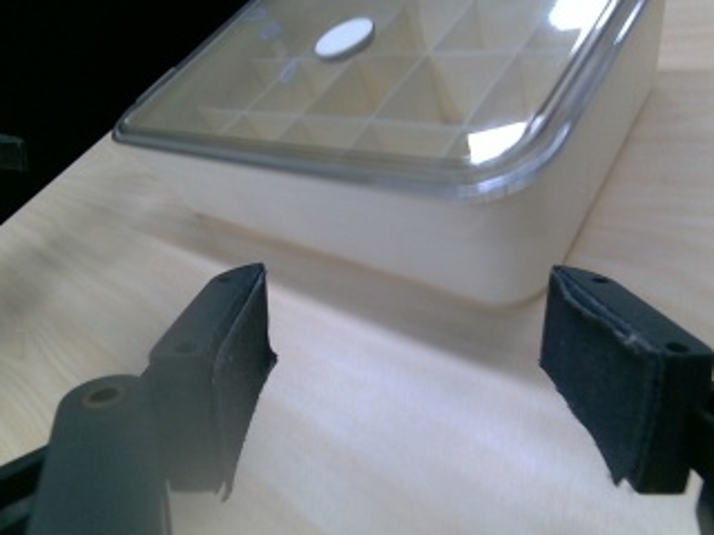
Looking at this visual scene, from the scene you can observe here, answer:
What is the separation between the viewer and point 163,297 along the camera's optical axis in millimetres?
317

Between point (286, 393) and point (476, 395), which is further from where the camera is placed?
point (286, 393)

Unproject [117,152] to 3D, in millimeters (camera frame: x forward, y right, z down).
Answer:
(517, -255, -122)

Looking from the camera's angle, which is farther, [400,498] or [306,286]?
[306,286]

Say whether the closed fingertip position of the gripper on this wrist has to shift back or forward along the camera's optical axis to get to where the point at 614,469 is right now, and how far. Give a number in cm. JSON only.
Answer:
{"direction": "back", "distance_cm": 3.5}

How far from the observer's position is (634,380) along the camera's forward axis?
71 millimetres

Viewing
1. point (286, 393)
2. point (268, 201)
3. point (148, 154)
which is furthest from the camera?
point (148, 154)

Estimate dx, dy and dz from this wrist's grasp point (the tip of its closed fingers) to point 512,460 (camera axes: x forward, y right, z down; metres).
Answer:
(0.063, 0.046, 0.064)

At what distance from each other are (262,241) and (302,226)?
0.195 feet

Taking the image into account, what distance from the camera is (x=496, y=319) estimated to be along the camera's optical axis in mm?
214

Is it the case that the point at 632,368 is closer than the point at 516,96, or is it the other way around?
the point at 632,368

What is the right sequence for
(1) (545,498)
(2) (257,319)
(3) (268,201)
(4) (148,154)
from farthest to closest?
1. (4) (148,154)
2. (3) (268,201)
3. (1) (545,498)
4. (2) (257,319)

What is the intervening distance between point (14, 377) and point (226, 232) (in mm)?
171

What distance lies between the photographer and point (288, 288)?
277mm

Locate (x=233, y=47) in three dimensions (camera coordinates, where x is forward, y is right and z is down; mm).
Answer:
(379, -97, -172)

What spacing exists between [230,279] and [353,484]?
0.129 meters

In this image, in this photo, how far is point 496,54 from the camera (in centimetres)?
26.4

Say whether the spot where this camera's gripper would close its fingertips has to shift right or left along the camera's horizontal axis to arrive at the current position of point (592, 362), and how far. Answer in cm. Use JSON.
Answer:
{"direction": "right", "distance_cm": 3.0}

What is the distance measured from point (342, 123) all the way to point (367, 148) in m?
0.031

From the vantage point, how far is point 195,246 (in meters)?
0.341

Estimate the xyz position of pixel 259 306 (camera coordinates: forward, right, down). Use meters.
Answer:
(0.094, -0.019, 0.007)

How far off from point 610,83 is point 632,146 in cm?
6.4

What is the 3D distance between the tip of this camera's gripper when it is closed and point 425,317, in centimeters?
12.0

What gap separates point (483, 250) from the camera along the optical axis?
0.185m

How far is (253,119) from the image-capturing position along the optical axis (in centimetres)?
32.7

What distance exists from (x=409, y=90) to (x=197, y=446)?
0.252 metres

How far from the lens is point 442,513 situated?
6.77 inches
